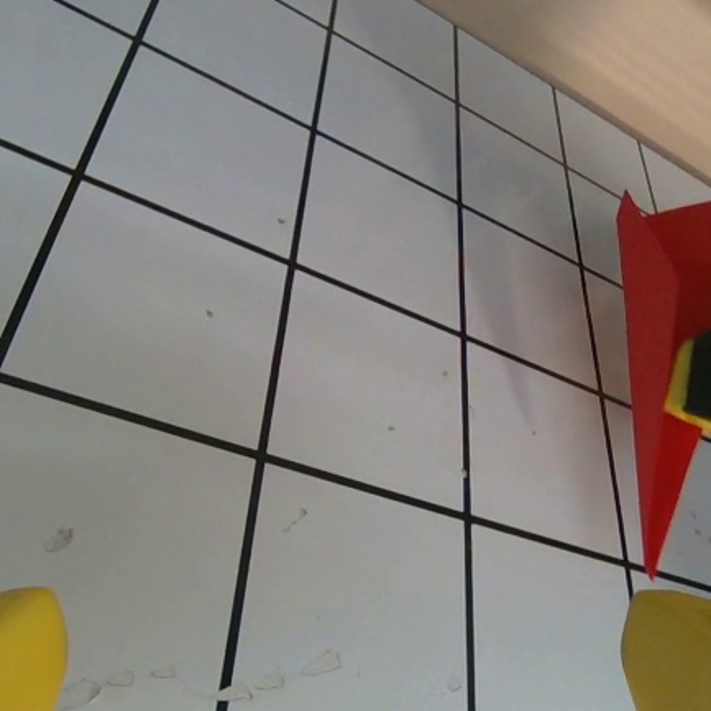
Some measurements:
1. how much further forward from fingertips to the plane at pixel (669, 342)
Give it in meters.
0.205 m
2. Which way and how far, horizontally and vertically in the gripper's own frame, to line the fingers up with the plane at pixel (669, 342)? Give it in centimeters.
right 15.0 cm, down 4.1 cm
